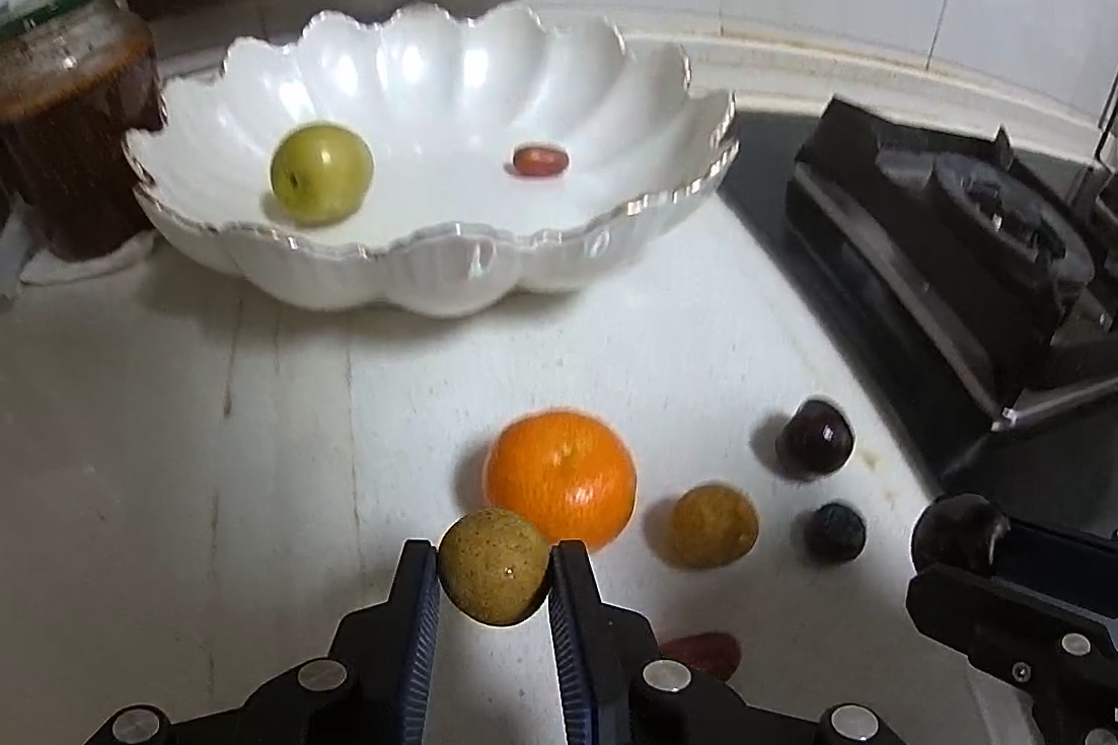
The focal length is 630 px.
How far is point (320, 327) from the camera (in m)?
0.253
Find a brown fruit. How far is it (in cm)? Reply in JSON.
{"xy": [714, 525], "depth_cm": 17.0}
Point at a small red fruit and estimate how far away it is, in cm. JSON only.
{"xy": [537, 159], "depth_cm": 30.3}
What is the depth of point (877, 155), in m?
0.293
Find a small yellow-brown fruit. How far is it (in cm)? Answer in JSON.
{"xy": [494, 566], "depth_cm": 11.2}
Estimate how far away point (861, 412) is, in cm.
22.4
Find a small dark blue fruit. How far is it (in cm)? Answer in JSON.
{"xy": [834, 530], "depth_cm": 17.7}
